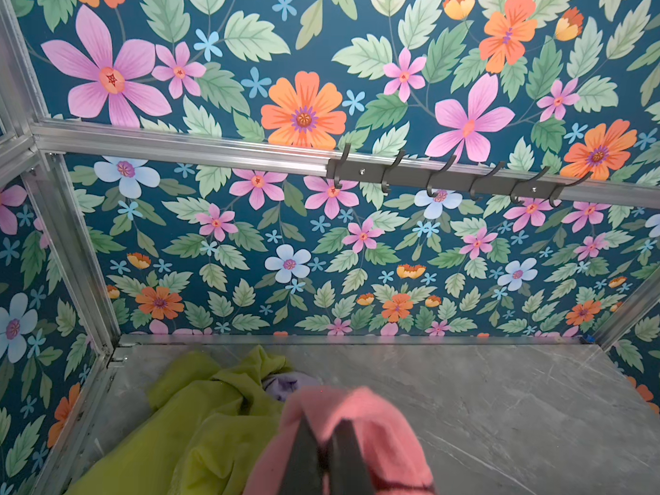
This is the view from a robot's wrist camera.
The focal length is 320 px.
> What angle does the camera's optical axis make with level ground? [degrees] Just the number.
38
